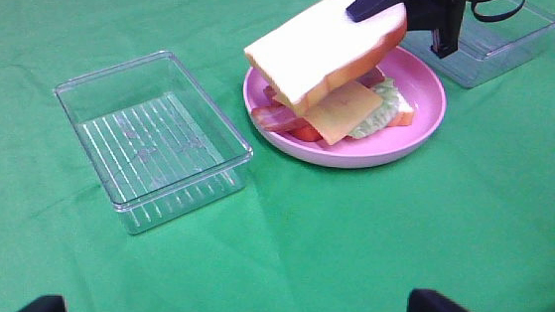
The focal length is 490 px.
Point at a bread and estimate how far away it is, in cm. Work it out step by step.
Position in the image: (320, 50)
Edge pixels: (308, 6), (356, 78)
Apparent span = √((356 − 308)² + (78 − 6)²) = 87 px
True span ≈ 8.5 cm
Depth = focal length × true span / apparent span = 490 × 8.5 / 87 = 47.9 cm
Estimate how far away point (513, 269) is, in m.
0.411
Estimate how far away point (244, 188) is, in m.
0.474
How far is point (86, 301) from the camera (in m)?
0.397
